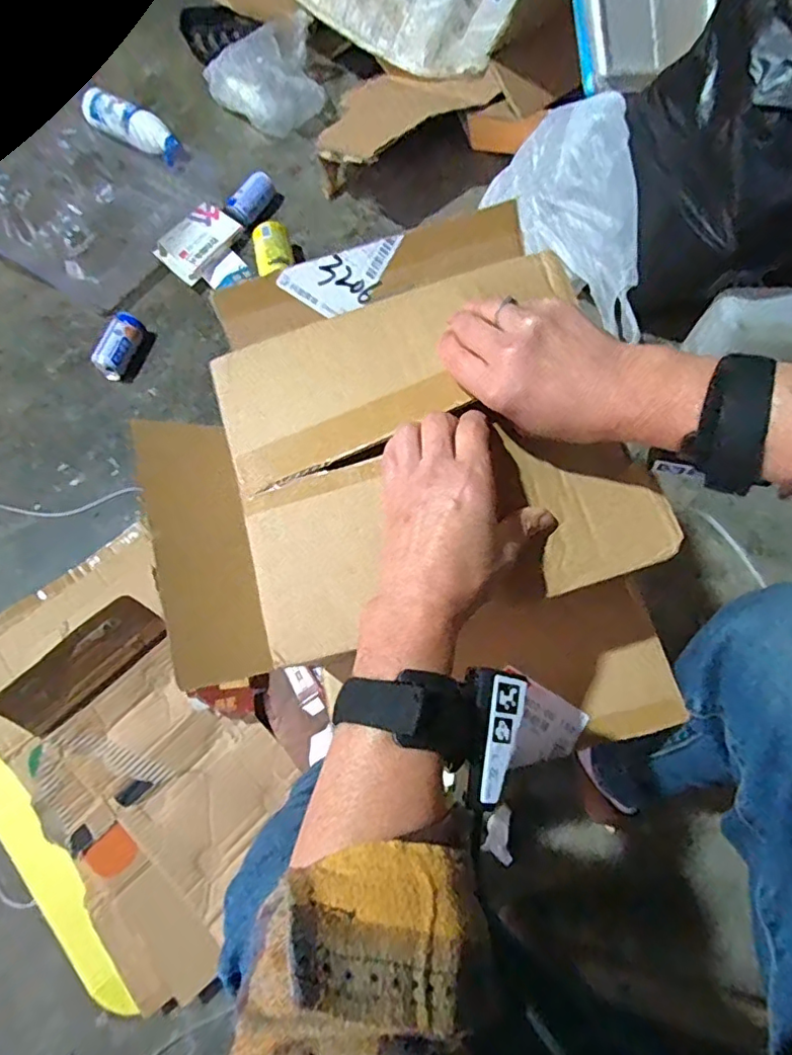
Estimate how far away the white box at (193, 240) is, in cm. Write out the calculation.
Opposite edges: (169, 270), (226, 213)
True span ≈ 14.6 cm
Apparent span = √((226 - 169)² + (270 - 213)²) = 81 px
Focal length ≈ 570 px
Distance from the camera = focal length · true span / apparent span = 570 · 14.6 / 81 = 102.7 cm
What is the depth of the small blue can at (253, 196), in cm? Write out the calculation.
Opposite edges: (231, 217), (271, 178)
True span ≈ 10.6 cm
Apparent span = √((271 - 231)² + (217 - 178)²) = 56 px
Distance from the camera = focal length · true span / apparent span = 570 · 10.6 / 56 = 107.9 cm
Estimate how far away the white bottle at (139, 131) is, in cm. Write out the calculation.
Opposite edges: (80, 99), (185, 152)
True span ≈ 23.6 cm
Apparent span = √((185 - 80)² + (152 - 99)²) = 118 px
Distance from the camera = focal length · true span / apparent span = 570 · 23.6 / 118 = 114.0 cm
